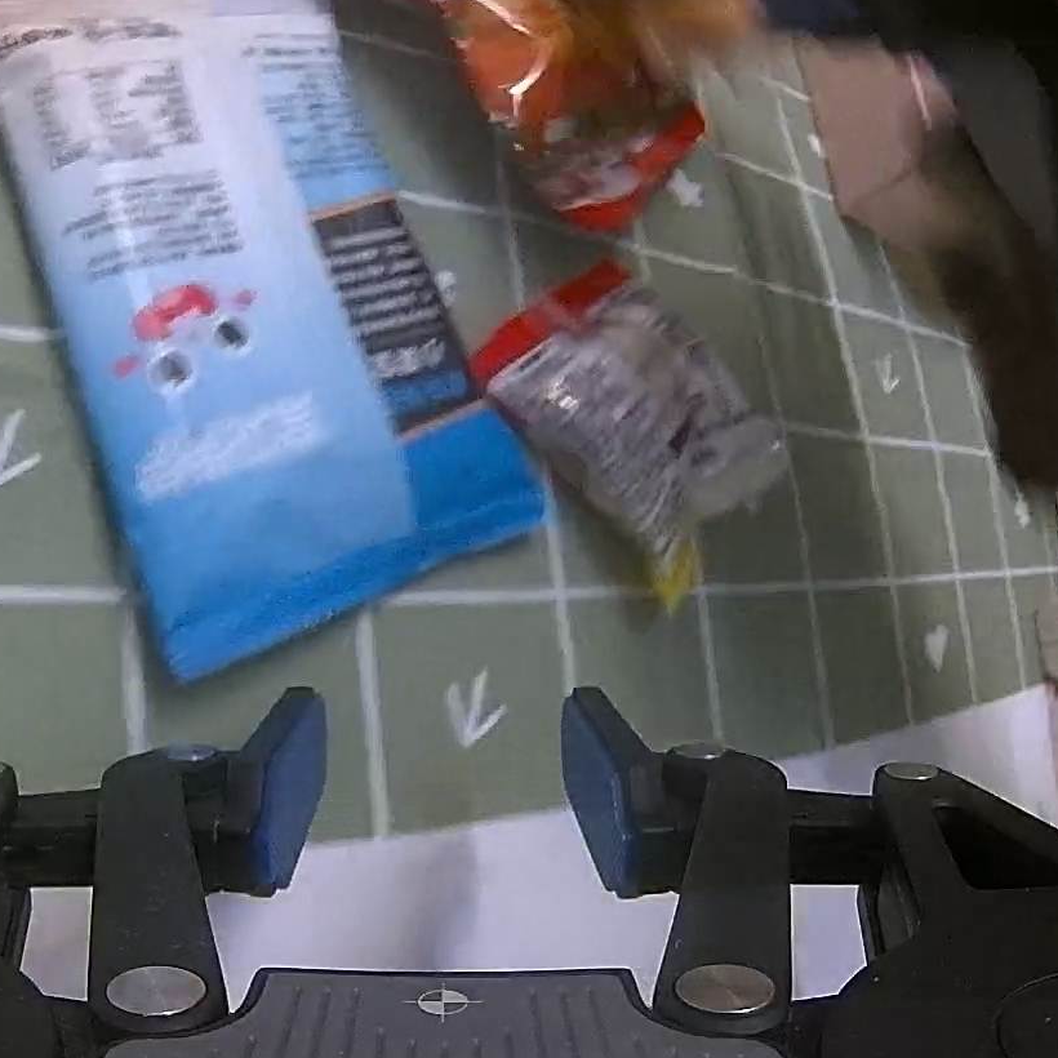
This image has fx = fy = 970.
1. Not the length, the width: how wide is the small silver-and-red packet seen at column 631, row 400?
73 millimeters.
2. Next: the large blue-and-white foil bag seen at column 244, row 349 or the red-and-orange snack pouch seen at column 502, row 26, which is closer to the camera?
The large blue-and-white foil bag.
3. How far apart are the small silver-and-red packet seen at column 631, row 400 and the red-and-orange snack pouch seen at column 502, row 26 in real space, point to point?
105 millimeters.
